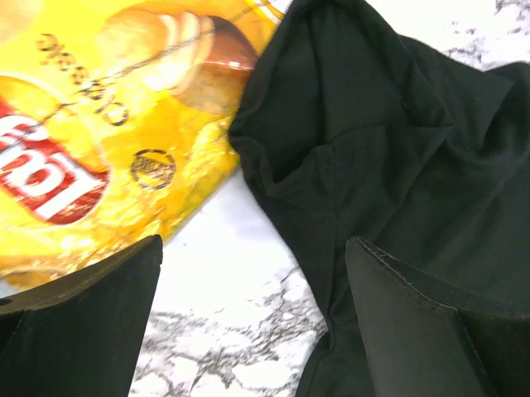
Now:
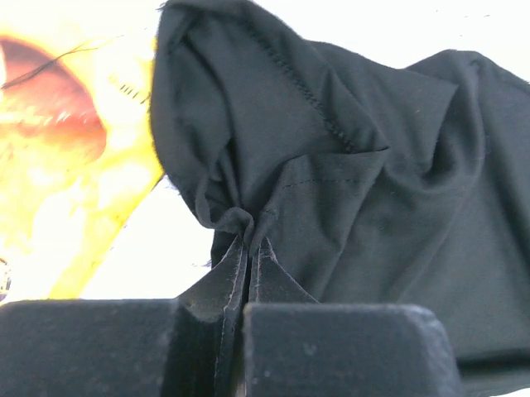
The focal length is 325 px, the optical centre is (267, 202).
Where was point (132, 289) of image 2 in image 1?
[235, 205]
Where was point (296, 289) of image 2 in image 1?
on the gripper
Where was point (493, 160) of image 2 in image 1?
out of view
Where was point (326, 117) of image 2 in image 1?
[405, 98]
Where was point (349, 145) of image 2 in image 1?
[418, 120]
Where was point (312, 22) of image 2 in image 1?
[406, 25]
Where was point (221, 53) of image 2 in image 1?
[334, 40]
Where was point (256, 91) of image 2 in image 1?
[354, 71]
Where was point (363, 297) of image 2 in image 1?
[410, 249]
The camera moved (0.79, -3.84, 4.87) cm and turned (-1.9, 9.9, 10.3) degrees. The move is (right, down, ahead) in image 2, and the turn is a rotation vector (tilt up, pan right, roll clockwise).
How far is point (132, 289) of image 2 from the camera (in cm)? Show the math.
Same point in image 1: (235, 205)
Lens distortion: small
Without the rotation = (235, 205) rotated by (1.9, -9.9, -10.3) degrees = (177, 205)
Disparity in y = 205 - 289 = -84 px
Pixels from centre = 205 - 202 = 3 px
Depth = (focal length * move down - pixels from centre * move ahead) / disparity = (325 * (-3.84) - 3 * 4.87) / (-84) = (-1248 - 14.61) / (-84) = -1262.61 / (-84) = 15.0 cm
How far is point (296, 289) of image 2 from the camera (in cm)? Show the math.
Same point in image 1: it moves with the camera, so can't triangulate
Depth: about 8.7 cm
